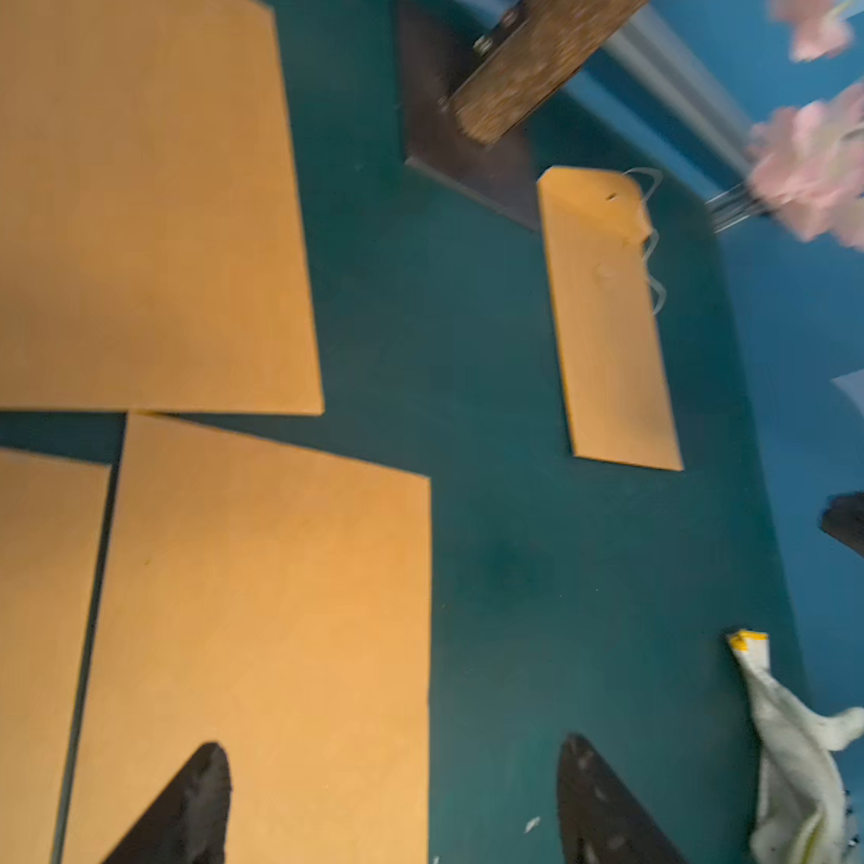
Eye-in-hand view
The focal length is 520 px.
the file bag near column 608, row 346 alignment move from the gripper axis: 193 millimeters to the right, 48 millimeters down
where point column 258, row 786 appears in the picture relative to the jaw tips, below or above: below
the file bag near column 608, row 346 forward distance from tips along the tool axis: 398 millimeters
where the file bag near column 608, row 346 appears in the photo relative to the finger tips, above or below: above
